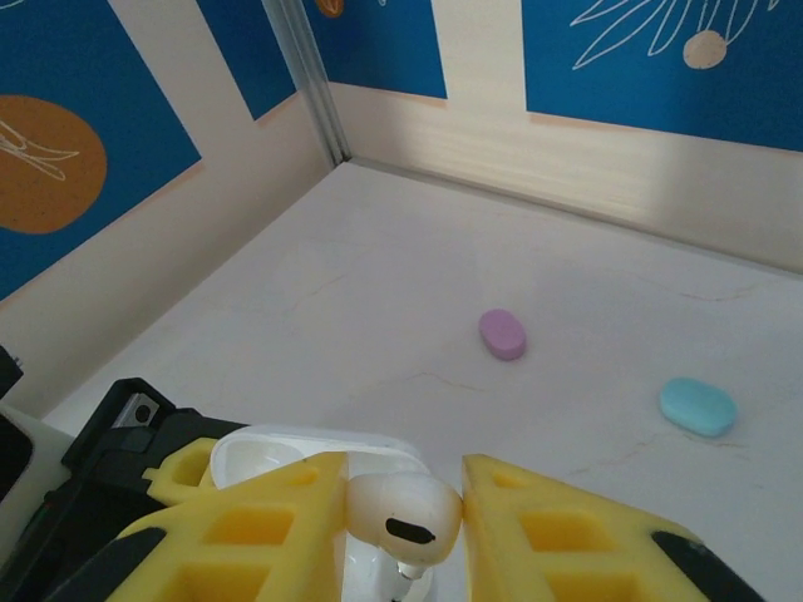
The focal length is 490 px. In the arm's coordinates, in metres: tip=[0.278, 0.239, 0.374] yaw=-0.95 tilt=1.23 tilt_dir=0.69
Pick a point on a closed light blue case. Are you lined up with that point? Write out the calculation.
Closed light blue case: pixel (696, 406)
Spot straight below the gripper: (406, 477)
Offset right in the image ≈ 0.191 m
Offset up in the image ≈ 0.189 m
Image right, in the arm's axes = (cos(yaw), sin(yaw)) = (cos(-0.95), sin(-0.95)) = (0.582, -0.813)
Image up, in the arm's axes = (-sin(yaw), cos(yaw)) = (0.813, 0.582)
Move = offset right * image right + offset up * image up = 0.191 * (0.582, -0.813) + 0.189 * (0.813, 0.582) = (0.265, -0.045) m
Target = tip + move = (0.278, 0.239) + (0.265, -0.045) = (0.543, 0.194) m
Distance to move = sqrt(0.265^2 + (-0.045)^2) = 0.269 m
Lined up (within 0.02 m)? 0.269 >= 0.02, so no
